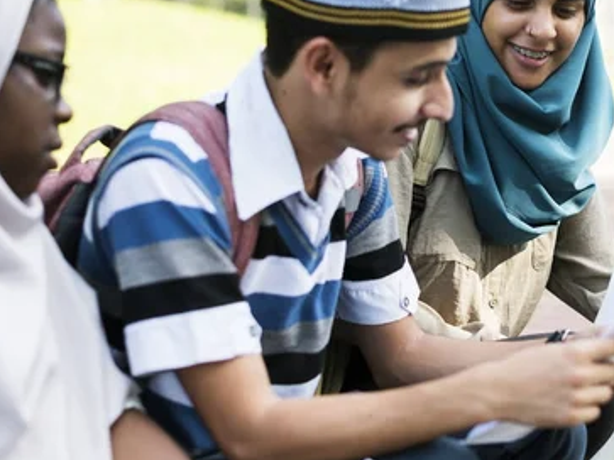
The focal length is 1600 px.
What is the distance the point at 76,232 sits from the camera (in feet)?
7.06

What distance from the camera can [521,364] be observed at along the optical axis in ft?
6.64

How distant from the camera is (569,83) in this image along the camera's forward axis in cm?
313

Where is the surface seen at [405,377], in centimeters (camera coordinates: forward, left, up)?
(252, -16, -23)

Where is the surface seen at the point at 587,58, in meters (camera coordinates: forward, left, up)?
(3.21, -0.57, 0.35)

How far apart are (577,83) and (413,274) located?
65 centimetres

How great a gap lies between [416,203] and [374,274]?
1.97ft

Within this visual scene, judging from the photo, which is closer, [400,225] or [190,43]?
[400,225]

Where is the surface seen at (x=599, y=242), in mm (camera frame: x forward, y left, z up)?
(3195, -589, -26)

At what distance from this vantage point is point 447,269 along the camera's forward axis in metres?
2.99

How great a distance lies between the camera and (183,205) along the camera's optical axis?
1.98 metres

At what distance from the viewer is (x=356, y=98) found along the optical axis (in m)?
2.06

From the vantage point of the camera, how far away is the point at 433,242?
3000mm

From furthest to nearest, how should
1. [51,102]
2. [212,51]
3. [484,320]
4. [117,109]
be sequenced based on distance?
1. [212,51]
2. [117,109]
3. [484,320]
4. [51,102]

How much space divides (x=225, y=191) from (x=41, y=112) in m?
0.26

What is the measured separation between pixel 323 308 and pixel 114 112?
7.54 m

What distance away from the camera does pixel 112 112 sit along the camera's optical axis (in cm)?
963

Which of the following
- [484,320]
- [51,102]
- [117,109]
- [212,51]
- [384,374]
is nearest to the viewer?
[51,102]

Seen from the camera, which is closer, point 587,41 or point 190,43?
point 587,41

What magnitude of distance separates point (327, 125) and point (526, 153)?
3.40 ft

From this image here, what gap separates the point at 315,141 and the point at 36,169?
1.27ft

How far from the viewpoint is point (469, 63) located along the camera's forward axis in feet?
10.2

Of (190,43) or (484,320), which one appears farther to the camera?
(190,43)
